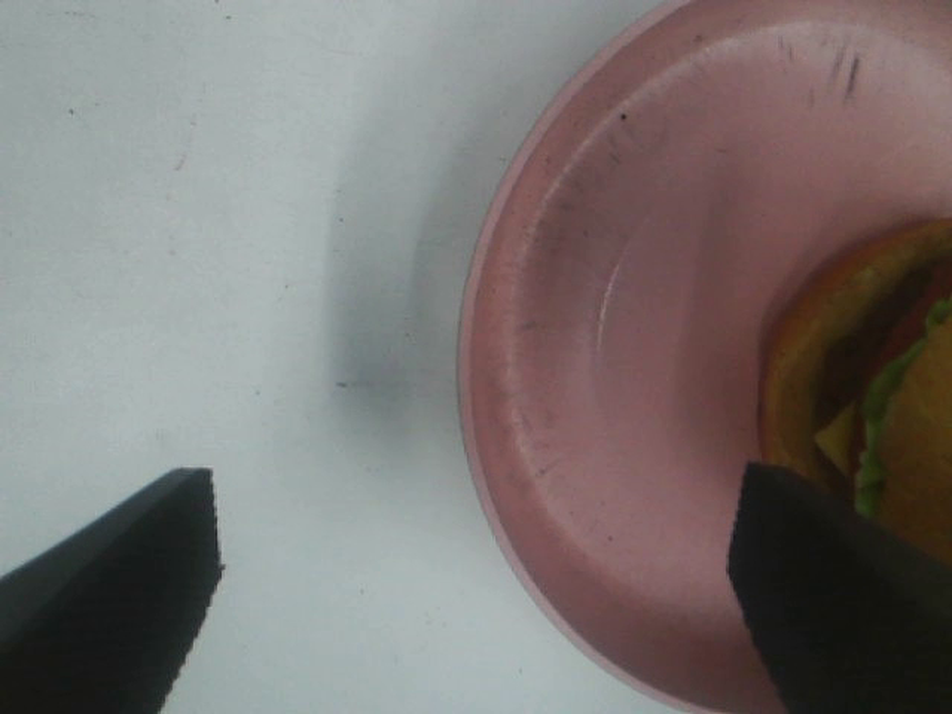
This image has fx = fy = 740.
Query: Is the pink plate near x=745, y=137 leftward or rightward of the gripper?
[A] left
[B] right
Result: B
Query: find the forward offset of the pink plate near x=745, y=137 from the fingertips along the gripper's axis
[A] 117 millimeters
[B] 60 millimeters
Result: A
